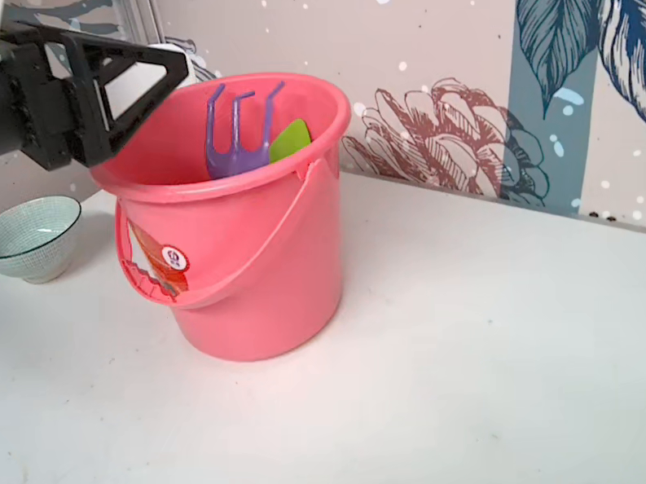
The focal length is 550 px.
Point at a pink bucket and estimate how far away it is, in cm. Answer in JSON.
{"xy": [252, 274], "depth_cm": 39.3}
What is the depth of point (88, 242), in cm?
67.1
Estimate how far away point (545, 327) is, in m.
0.462
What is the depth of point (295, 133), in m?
0.516
